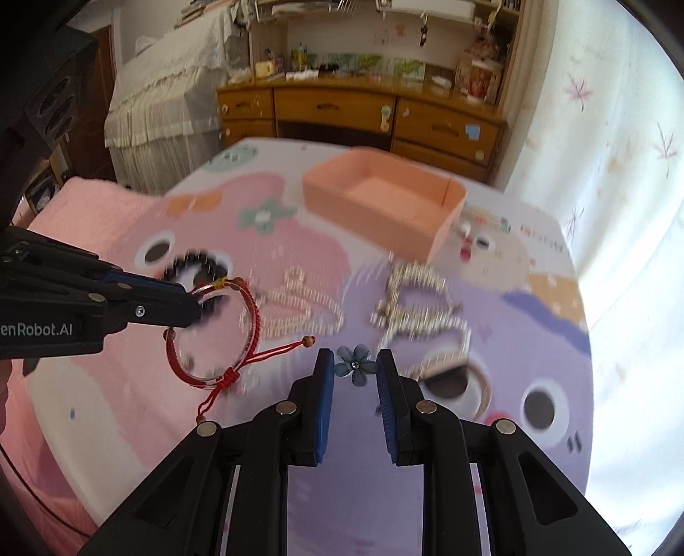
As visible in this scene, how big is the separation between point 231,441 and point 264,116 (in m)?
1.199

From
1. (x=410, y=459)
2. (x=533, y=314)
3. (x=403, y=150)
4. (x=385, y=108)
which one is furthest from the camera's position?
(x=403, y=150)

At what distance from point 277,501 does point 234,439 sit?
2.9 cm

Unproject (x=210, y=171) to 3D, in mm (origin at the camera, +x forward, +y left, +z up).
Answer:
(395, 262, 224)

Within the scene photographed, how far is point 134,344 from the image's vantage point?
0.194 meters

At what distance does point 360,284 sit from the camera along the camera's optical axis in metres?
0.251

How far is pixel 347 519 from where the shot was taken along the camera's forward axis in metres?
0.132

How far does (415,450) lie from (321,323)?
16.7cm

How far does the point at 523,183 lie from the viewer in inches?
16.58

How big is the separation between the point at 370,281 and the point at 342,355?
0.389ft

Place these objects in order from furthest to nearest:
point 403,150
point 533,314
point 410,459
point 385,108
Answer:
point 403,150
point 385,108
point 533,314
point 410,459

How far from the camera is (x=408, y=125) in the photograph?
732 mm

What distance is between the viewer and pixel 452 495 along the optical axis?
1.72 inches

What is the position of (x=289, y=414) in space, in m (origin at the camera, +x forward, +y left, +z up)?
(0.074, 0.020, -0.038)

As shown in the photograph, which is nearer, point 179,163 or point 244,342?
point 244,342

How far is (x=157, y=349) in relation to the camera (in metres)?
0.196

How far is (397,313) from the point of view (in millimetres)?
225

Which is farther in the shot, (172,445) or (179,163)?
(179,163)

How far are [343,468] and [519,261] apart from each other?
305 millimetres

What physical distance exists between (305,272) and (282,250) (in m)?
0.042

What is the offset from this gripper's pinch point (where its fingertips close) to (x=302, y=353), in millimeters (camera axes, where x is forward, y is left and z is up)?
(78, 41, -12)

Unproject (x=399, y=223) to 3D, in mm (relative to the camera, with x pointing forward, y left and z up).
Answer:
(247, -45, 68)

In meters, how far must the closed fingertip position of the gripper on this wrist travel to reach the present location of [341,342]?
0.086

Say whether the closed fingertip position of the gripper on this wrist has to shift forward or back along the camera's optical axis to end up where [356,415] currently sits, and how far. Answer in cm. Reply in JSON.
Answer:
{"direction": "forward", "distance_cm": 5.0}

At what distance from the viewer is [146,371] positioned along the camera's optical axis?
0.181 metres

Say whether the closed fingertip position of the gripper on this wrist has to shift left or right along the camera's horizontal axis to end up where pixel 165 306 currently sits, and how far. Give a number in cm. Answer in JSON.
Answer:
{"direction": "left", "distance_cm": 9.1}

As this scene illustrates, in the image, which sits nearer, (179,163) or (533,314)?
(533,314)
